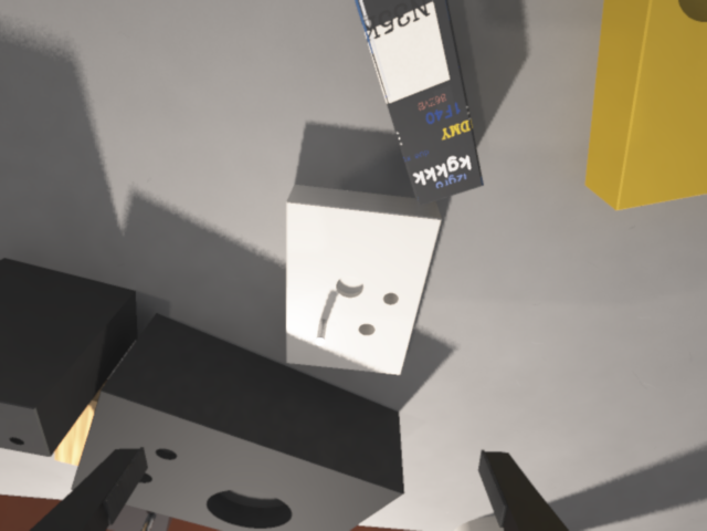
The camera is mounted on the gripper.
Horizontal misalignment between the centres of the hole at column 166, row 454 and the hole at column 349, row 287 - 13 centimeters
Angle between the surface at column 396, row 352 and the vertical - 90°
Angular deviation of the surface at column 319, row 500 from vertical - 90°
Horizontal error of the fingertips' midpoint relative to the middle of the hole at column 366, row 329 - 3 centimeters
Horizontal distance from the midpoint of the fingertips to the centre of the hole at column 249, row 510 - 16 centimeters
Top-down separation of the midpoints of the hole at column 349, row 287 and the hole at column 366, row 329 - 3 centimeters
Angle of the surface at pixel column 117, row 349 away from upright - 0°
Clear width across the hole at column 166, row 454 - 1 centimeter
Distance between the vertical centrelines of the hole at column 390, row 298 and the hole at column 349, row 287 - 2 centimeters
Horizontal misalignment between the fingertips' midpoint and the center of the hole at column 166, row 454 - 13 centimeters
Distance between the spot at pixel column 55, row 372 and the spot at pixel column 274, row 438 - 10 centimeters
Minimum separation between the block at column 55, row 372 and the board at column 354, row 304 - 8 centimeters
